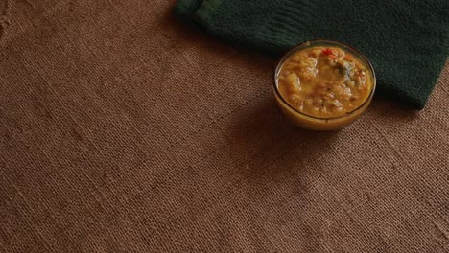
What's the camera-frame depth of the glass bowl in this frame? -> 899 mm.
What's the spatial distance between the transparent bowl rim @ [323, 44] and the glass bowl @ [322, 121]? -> 101 mm.
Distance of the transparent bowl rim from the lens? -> 953 mm.
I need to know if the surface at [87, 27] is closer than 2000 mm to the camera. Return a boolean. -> True
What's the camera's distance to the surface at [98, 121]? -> 957 mm.
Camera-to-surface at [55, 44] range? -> 1010 mm.
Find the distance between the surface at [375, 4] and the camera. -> 1020 mm.
